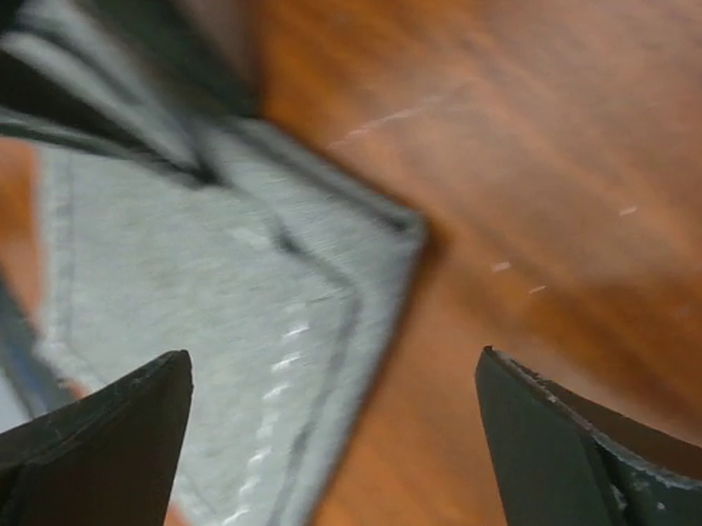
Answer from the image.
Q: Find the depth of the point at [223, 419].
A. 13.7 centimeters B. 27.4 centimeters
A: B
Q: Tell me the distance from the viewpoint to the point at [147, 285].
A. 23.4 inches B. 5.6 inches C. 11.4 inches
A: C
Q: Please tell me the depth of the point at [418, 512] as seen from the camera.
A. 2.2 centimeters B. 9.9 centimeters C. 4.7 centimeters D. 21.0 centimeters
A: D
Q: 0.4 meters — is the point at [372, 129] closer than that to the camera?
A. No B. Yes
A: B
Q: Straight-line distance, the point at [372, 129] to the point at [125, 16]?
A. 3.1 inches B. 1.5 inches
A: A
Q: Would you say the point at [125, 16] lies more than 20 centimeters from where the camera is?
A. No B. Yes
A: A
